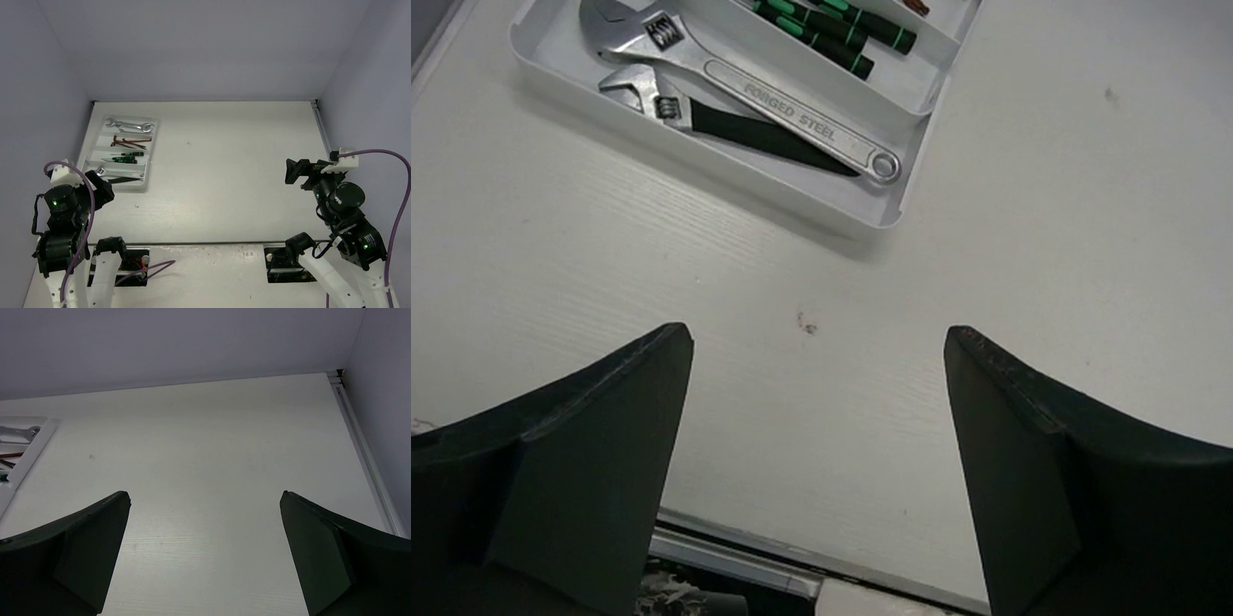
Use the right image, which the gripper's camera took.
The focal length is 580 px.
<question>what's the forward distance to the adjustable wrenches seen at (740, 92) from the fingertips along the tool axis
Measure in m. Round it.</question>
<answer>approximately 0.27 m</answer>
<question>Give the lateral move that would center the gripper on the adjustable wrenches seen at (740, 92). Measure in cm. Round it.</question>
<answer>7 cm left</answer>
